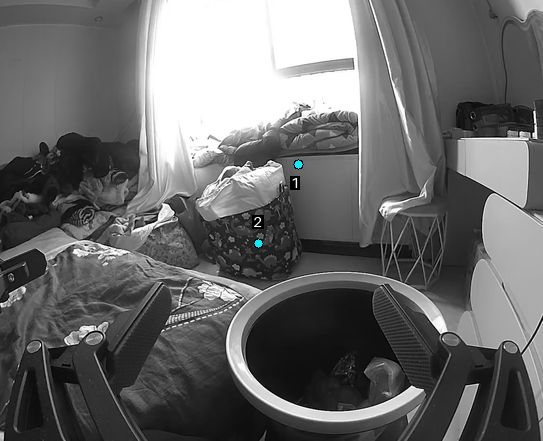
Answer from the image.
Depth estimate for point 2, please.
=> Roughly 1.28 m.
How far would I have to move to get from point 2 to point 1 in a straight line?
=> Roughly 0.57 m.
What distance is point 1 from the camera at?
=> Roughly 1.51 m.
